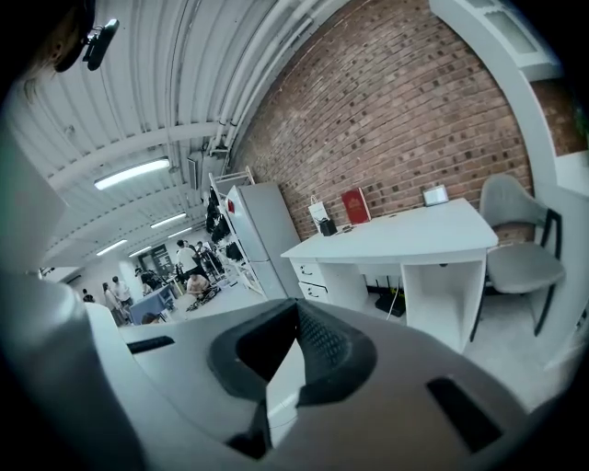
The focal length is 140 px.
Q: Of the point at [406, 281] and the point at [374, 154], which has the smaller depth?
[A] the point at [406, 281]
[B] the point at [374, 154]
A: [A]
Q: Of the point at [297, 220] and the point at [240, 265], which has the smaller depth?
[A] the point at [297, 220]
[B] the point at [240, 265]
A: [A]
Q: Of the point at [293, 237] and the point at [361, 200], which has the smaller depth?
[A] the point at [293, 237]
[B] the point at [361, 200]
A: [B]
